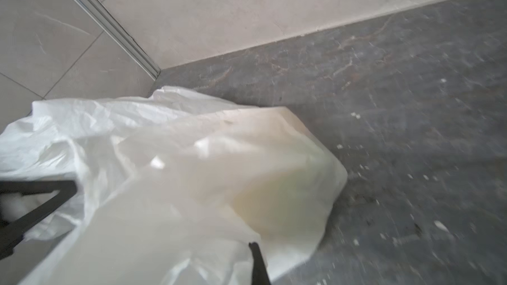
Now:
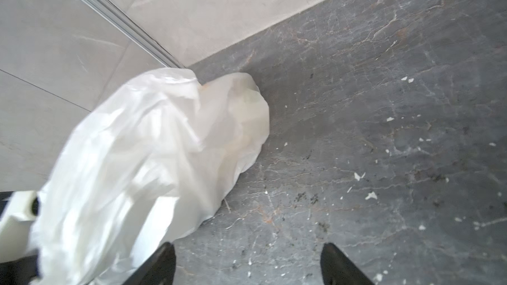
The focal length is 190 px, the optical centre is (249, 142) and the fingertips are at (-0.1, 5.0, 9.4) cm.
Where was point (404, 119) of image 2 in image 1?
[350, 148]
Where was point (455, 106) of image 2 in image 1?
[387, 142]
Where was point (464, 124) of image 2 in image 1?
[392, 157]
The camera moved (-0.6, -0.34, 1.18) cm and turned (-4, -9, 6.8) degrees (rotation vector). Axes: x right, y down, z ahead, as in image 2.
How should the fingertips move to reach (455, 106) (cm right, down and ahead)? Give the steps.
In image 1: (387, 142)
Lens distortion: small
Without the rotation = (387, 142) rotated by (4, 9, -6.8) degrees = (438, 107)
Parallax in x = 438 - 455 = -17 px
Pixels from centre = 438 - 249 = 189 px
Depth = (focal length * move right - pixels from centre * move ahead) / parallax = (190 * (-0.6) - 189 * 1.18) / (-17) = (-114 - 223.02) / (-17) = -337.02 / (-17) = 19.8 cm
Right of the camera ≈ 21.6 cm
Down from the camera ≈ -3.5 cm
Offset = (right, down, depth) - fingertips = (21.6, -3.5, 19.8) - (-0.1, 5.0, 9.4) = (21.7, -8.5, 10.4) cm
Is that point where the fingertips would close? no
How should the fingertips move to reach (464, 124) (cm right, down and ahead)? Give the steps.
In image 1: (392, 157)
Lens distortion: small
Without the rotation = (392, 157) rotated by (4, 9, -6.8) degrees = (446, 123)
Parallax in x = 446 - 464 = -18 px
Pixels from centre = 446 - 249 = 197 px
Depth = (focal length * move right - pixels from centre * move ahead) / parallax = (190 * (-0.6) - 197 * 1.18) / (-18) = (-114 - 232.46) / (-18) = -346.46 / (-18) = 19.2 cm
Right of the camera ≈ 21.9 cm
Down from the camera ≈ -1.7 cm
Offset = (right, down, depth) - fingertips = (21.9, -1.7, 19.2) - (-0.1, 5.0, 9.4) = (22.0, -6.7, 9.8) cm
Is that point where the fingertips would close? no
